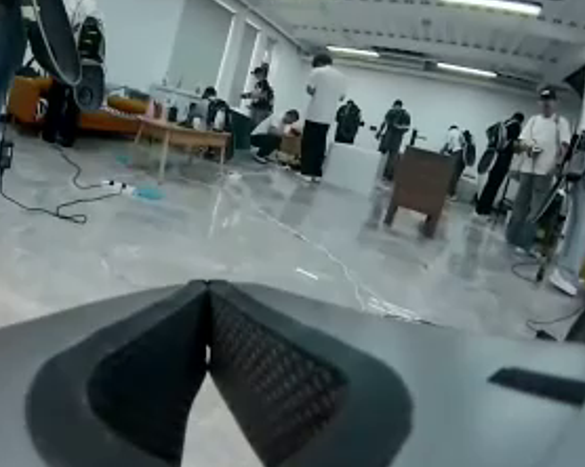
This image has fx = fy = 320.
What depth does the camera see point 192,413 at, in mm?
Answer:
743 mm
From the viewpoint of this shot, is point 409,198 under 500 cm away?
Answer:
yes
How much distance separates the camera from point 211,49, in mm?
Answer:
4553 mm
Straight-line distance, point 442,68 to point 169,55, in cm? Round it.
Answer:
471 cm
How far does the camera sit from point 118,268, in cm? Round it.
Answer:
114 cm
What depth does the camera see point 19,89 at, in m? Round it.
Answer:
2.09 m
